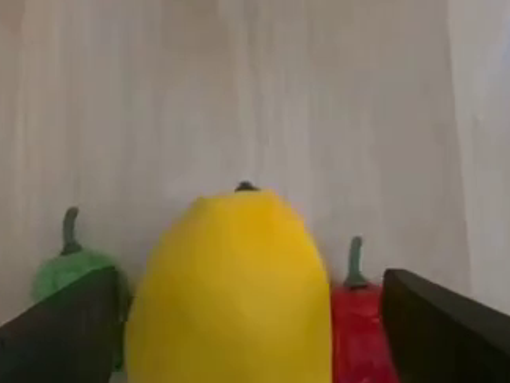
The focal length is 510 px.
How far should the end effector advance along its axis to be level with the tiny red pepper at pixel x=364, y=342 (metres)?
0.008m.
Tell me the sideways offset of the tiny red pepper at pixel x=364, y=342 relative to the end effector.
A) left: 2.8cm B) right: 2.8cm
B) right: 2.8cm
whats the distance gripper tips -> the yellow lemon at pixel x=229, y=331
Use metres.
0.015m.
